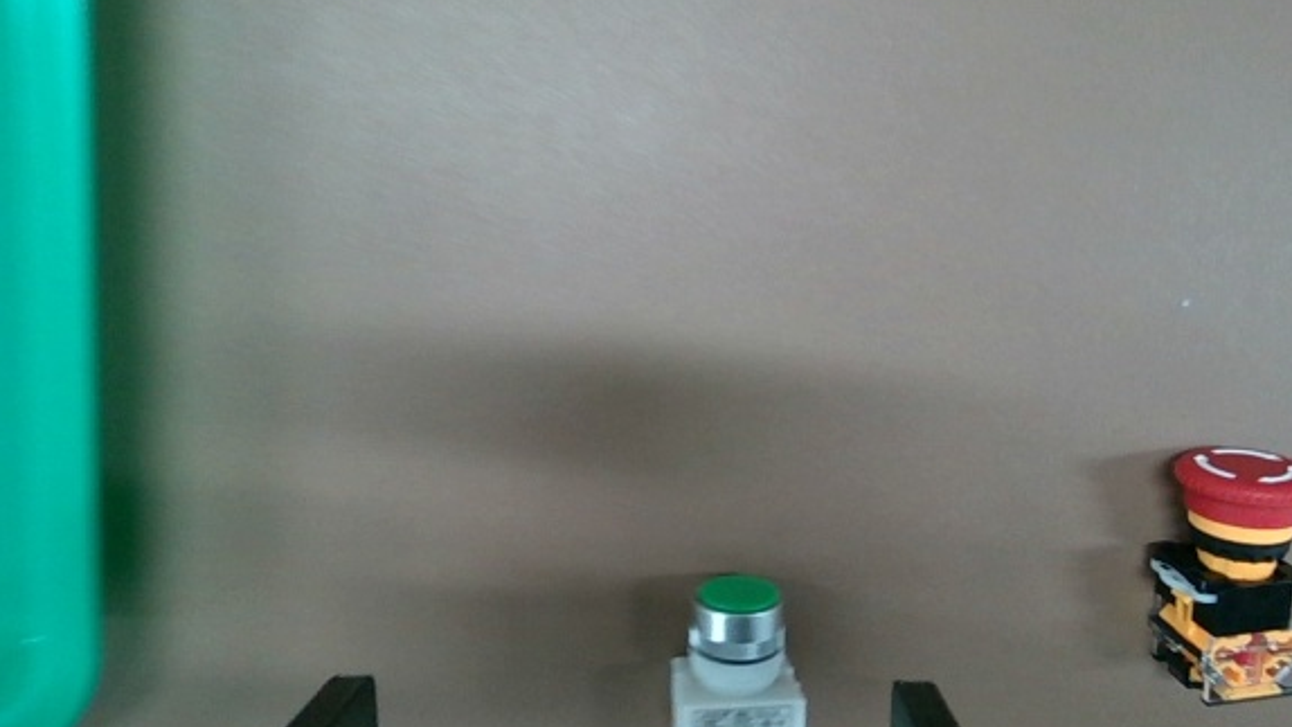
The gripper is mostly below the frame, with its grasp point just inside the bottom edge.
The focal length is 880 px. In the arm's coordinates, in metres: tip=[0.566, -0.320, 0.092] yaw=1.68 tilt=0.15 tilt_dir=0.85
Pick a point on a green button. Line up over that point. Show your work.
Green button: pixel (737, 595)
Where the gripper would land: (623, 510)
Gap right in the picture ≈ 0.033 m
Gap up in the picture ≈ -0.024 m
Picture right, in the arm's axes = (cos(yaw), sin(yaw)) = (cos(1.68), sin(1.68)) = (-0.109, 0.994)
Picture up, in the arm's axes = (-sin(yaw), cos(yaw)) = (-0.994, -0.109)
Move = gap right × picture right + gap up × picture up = 0.033 × (-0.109, 0.994) + (-0.024) × (-0.994, -0.109) = (0.020, 0.035) m
Goal = tip + move = (0.566, -0.320) + (0.020, 0.035) = (0.586, -0.285) m
Length of the move = √(0.020² + 0.035²) = 0.040 m
Lined up already (within 0.02 m)? 0.040 ≥ 0.02, so no
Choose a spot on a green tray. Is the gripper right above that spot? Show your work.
Green tray: pixel (32, 449)
Where the gripper would land: (623, 510)
Gap right in the picture ≈ -0.146 m
Gap up in the picture ≈ 0.035 m
Picture right, in the arm's axes = (cos(yaw), sin(yaw)) = (cos(1.68), sin(1.68)) = (-0.109, 0.994)
Picture up, in the arm's axes = (-sin(yaw), cos(yaw)) = (-0.994, -0.109)
Move = gap right × picture right + gap up × picture up = -0.146 × (-0.109, 0.994) + 0.035 × (-0.994, -0.109) = (-0.019, -0.149) m
Goal = tip + move = (0.566, -0.320) + (-0.019, -0.149) = (0.547, -0.469) m
Length of the move = √((-0.019)² + (-0.149)²) = 0.150 m
Lined up (within 0.02 m)? 0.150 ≥ 0.02, so no
